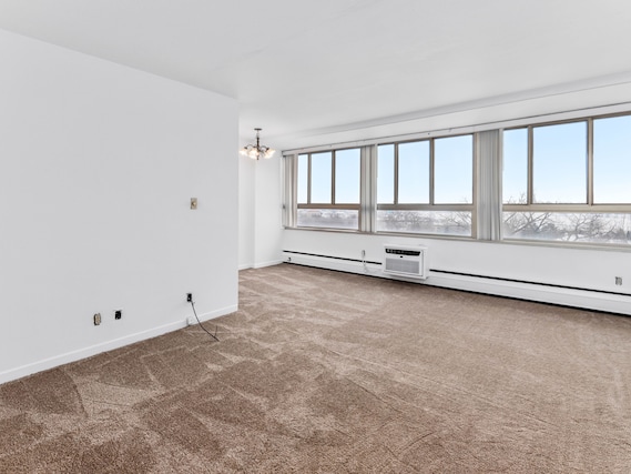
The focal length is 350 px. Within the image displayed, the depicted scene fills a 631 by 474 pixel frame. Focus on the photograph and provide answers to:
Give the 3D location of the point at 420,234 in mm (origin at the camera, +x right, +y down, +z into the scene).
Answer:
(1926, -38, 6406)

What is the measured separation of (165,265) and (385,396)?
8.45 ft

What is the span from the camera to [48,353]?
2.91 metres

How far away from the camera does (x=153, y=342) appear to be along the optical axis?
350 centimetres

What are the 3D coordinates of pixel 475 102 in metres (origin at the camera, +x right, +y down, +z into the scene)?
(2.08, -1.75, 4.58)

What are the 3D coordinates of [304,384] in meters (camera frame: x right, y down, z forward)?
(-0.09, 1.13, 2.68)

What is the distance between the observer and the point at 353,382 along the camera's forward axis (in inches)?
108

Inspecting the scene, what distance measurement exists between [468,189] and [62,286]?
571cm

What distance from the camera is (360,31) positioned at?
2.72 metres

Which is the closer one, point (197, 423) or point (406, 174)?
point (197, 423)

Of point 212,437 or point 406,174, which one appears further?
point 406,174

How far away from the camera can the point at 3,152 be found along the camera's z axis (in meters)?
2.64

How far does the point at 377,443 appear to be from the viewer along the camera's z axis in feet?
6.62

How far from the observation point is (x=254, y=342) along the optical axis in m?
3.50

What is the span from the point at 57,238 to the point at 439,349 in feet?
11.8

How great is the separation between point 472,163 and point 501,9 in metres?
3.63

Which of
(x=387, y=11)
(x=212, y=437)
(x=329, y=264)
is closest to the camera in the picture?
(x=212, y=437)

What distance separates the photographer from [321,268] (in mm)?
7708

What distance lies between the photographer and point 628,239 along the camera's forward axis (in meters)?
4.60

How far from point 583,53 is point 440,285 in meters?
3.79

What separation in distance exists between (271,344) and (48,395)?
1761 mm

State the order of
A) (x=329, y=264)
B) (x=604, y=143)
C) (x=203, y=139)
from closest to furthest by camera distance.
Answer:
(x=203, y=139), (x=604, y=143), (x=329, y=264)

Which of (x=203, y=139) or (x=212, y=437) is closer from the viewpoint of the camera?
(x=212, y=437)
